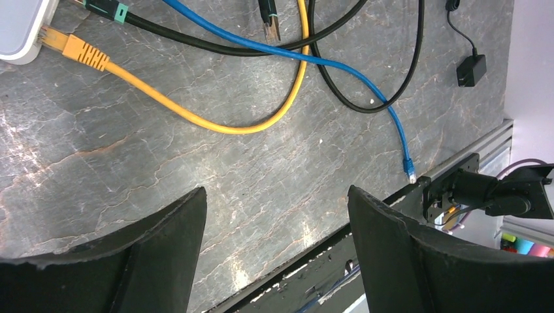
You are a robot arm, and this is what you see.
<question>How far would the fingers have to move in a straight line to touch the yellow plug at pixel x=68, y=45? Answer in a sentence.</question>
<answer>The gap between the jaw tips and the yellow plug at pixel x=68, y=45 is about 0.15 m.</answer>
